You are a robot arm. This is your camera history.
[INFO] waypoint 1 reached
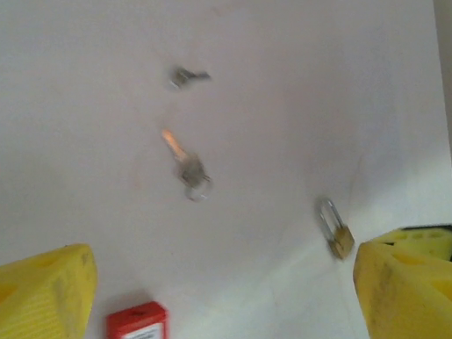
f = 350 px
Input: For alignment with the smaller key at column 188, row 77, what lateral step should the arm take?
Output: Left: 28 millimeters.
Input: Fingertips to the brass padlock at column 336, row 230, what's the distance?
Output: Approx. 329 millimeters.
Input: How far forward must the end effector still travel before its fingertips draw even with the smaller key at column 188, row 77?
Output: Approx. 199 millimeters.
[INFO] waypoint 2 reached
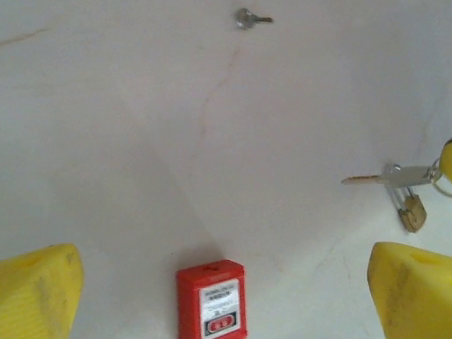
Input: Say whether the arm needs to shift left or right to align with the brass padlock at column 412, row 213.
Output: Right.
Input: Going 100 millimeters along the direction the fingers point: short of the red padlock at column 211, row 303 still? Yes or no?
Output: No.
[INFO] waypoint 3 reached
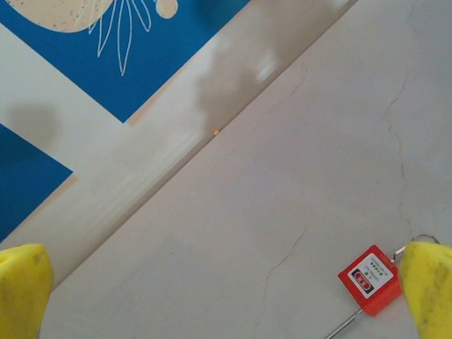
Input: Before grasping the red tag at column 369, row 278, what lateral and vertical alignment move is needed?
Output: Right: 127 millimeters, down: 169 millimeters.
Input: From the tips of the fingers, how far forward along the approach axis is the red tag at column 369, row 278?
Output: Approx. 144 millimeters.
